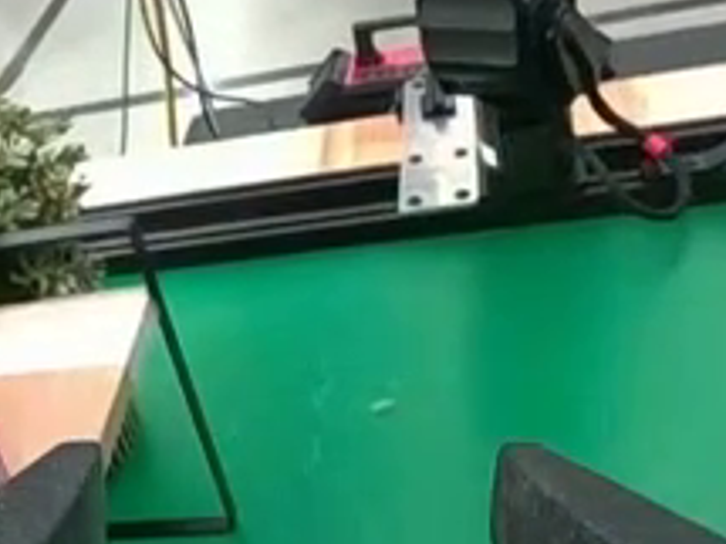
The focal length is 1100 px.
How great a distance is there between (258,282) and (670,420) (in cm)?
26.9

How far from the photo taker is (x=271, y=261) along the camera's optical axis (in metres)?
0.713

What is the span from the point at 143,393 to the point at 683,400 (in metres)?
0.289

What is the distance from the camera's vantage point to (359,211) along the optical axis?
723 millimetres

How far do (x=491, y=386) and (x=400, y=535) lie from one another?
0.353ft

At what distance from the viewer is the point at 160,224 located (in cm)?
75.8

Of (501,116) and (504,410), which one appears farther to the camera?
(501,116)

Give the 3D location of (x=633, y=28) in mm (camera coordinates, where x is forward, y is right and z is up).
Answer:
(2751, 632, 581)

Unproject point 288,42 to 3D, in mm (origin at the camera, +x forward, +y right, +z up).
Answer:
(3034, -213, 632)

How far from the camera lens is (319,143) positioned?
815 mm

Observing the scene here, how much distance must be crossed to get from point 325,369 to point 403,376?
0.045 metres

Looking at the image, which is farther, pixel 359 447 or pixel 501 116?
pixel 501 116

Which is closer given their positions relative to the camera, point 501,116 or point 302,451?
point 302,451

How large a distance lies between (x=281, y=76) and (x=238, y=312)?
227.3 centimetres

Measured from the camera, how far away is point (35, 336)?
435 mm

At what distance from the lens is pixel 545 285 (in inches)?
25.36

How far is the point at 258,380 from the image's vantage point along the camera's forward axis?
618 millimetres

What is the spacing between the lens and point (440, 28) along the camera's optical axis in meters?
0.633

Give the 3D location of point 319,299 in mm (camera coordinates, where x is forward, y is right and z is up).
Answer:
(672, -29, -17)

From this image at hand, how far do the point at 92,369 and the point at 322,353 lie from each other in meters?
0.233

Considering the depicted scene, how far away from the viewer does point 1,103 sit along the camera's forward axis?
499 mm
